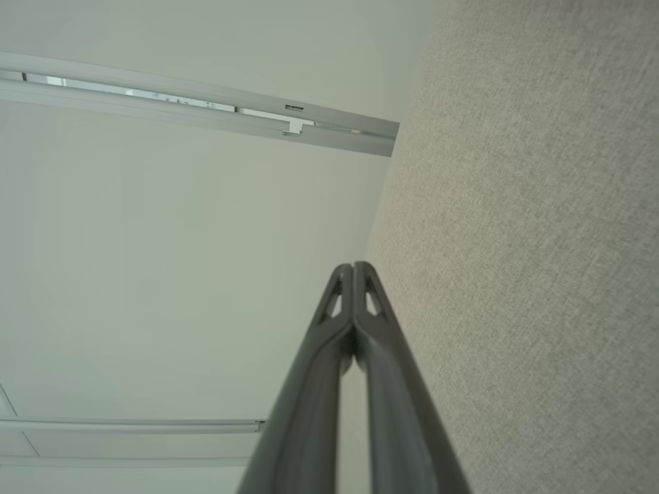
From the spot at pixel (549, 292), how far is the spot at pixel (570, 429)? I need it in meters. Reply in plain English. The spot at pixel (549, 292) and the spot at pixel (570, 429) sit about 0.063 metres from each other.
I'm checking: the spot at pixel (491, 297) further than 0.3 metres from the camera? nope
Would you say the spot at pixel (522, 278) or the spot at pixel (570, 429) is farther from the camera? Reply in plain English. Between the spot at pixel (522, 278) and the spot at pixel (570, 429), the object deeper in the scene is the spot at pixel (522, 278).
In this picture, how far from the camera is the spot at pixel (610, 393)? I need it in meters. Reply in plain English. The spot at pixel (610, 393) lies at roughly 0.133 metres from the camera.
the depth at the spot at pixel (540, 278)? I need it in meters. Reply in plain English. From the viewpoint of this photo, the spot at pixel (540, 278) is 0.171 metres away.
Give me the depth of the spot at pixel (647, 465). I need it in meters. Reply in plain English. The depth at the spot at pixel (647, 465) is 0.118 metres.
